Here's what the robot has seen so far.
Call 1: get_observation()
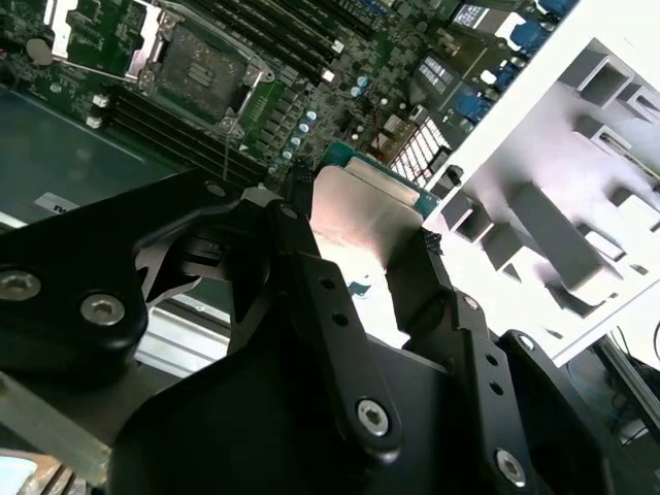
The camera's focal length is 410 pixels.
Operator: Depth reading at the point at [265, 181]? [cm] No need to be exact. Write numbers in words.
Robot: Thirty-seven centimetres.
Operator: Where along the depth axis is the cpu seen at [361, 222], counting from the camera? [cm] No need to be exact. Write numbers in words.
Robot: Fifteen centimetres.
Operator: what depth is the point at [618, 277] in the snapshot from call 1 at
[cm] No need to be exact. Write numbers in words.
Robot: Twenty-eight centimetres.
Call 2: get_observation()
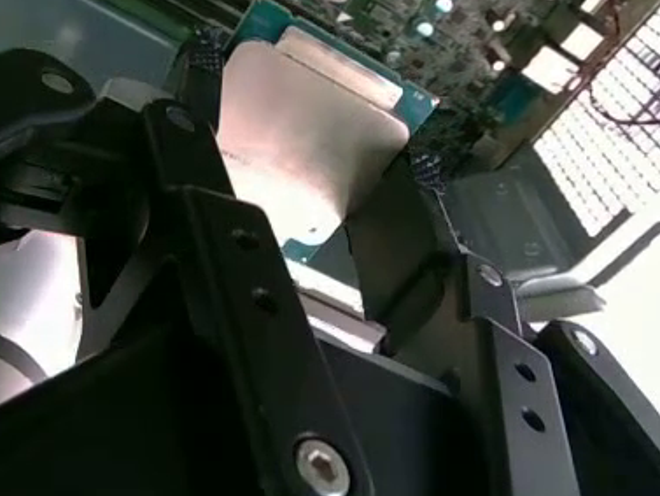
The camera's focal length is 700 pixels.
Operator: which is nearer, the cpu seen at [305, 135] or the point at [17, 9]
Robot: The cpu seen at [305, 135].
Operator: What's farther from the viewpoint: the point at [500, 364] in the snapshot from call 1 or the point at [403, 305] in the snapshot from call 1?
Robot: The point at [403, 305] in the snapshot from call 1.
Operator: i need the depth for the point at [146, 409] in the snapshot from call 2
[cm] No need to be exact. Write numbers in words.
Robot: Seven centimetres.
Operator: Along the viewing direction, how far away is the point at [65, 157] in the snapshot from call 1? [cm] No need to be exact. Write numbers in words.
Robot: Thirty-two centimetres.
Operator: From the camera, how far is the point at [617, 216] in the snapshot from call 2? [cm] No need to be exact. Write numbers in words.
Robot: Twenty-eight centimetres.
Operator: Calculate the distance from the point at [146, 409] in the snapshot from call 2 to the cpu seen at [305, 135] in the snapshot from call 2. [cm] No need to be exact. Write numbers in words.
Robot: Nine centimetres.
